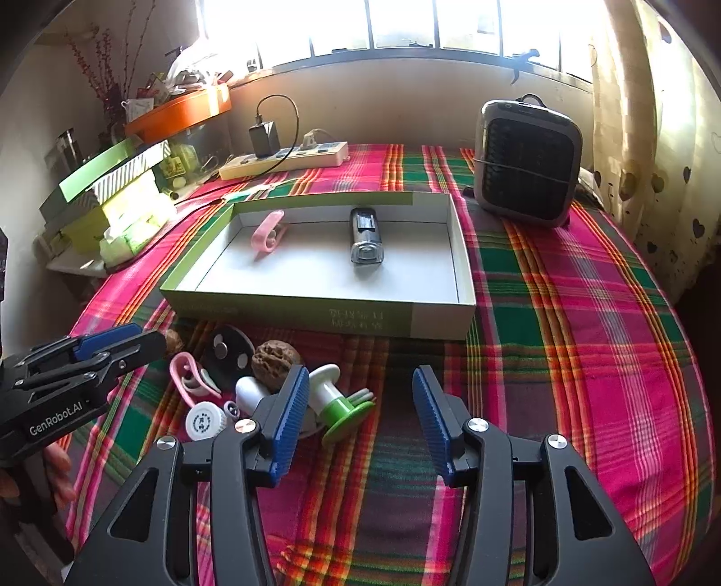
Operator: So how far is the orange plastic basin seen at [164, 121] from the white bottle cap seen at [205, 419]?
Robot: about 618mm
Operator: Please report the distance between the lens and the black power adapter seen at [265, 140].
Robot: about 425mm
